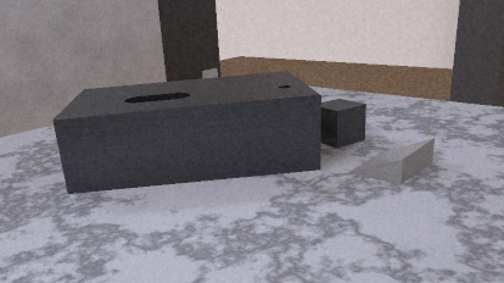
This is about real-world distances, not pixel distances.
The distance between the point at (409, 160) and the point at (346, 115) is 0.097 metres.
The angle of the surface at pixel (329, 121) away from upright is 0 deg.
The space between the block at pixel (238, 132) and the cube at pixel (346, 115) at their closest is 0.014 metres.
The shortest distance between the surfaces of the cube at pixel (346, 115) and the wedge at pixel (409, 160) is 0.035 metres.
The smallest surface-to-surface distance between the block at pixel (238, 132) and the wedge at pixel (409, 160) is 0.023 metres.
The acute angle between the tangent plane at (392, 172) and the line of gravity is 0 deg.
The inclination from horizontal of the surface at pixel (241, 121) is 90 deg.
